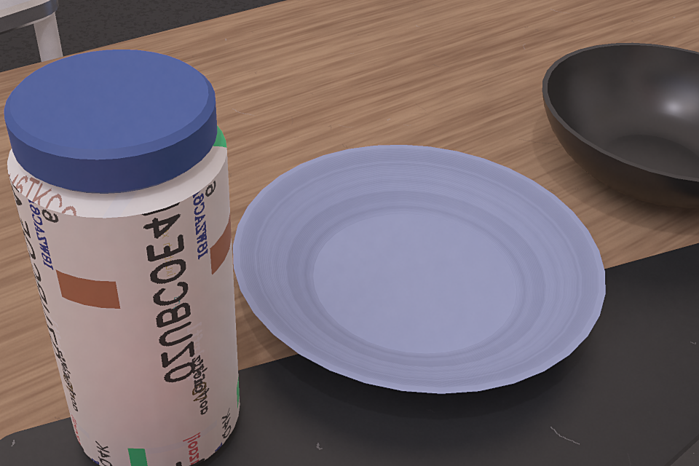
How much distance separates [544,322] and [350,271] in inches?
3.77

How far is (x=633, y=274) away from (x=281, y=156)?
207mm

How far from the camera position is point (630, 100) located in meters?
0.54

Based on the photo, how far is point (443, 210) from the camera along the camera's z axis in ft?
1.48

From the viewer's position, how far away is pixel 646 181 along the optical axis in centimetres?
42.9

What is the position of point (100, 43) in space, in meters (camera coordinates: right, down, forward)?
(-0.566, -0.432, 1.907)

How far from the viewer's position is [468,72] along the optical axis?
0.58 m

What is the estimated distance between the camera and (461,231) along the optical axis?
440 millimetres

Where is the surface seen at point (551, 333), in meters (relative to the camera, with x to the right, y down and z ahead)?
(0.089, 0.044, 0.369)

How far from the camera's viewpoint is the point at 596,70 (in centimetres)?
52.9

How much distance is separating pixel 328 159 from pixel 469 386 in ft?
0.54

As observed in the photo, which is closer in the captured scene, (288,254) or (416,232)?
(288,254)

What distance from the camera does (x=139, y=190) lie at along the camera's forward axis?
0.24 meters

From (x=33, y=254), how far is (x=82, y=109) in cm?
5.1

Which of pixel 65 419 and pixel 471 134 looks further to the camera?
pixel 471 134

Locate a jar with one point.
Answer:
(131, 250)

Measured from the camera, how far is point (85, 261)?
0.25 metres
